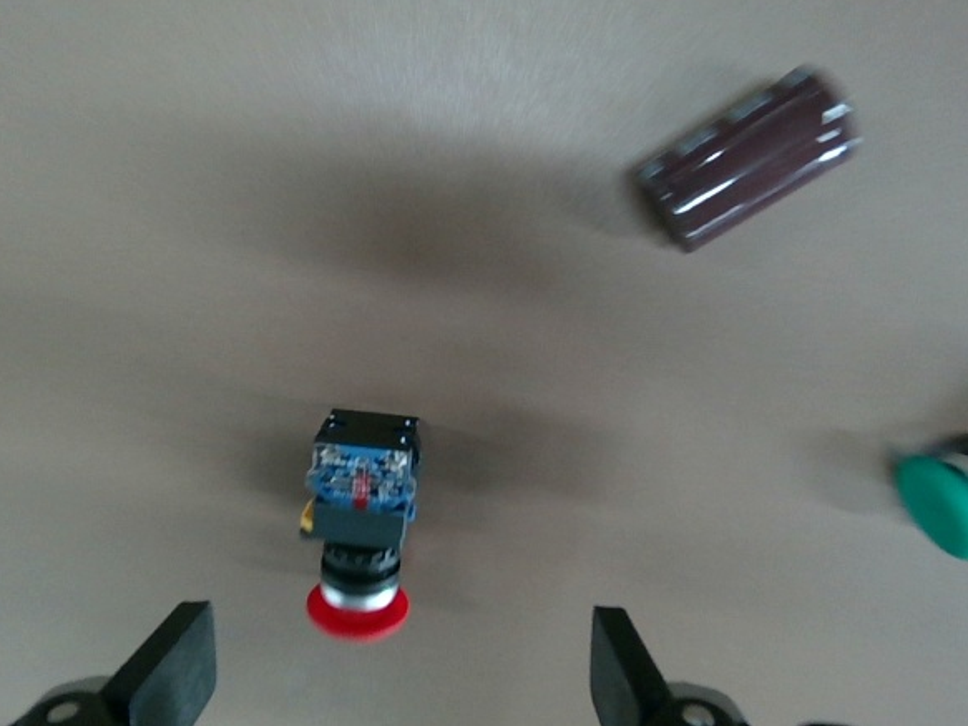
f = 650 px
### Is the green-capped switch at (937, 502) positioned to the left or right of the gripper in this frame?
right

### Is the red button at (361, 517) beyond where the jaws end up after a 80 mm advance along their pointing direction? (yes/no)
no

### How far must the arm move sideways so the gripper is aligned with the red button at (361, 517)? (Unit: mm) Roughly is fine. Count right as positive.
-20

